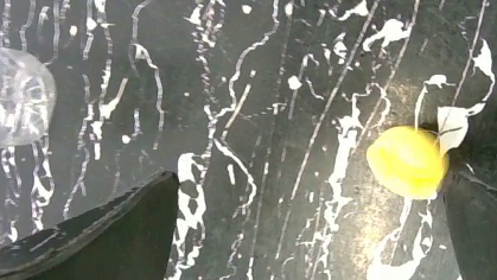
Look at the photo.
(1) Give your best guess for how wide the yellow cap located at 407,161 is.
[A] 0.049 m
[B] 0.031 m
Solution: [B] 0.031 m
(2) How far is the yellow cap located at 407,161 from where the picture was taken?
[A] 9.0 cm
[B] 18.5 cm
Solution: [B] 18.5 cm
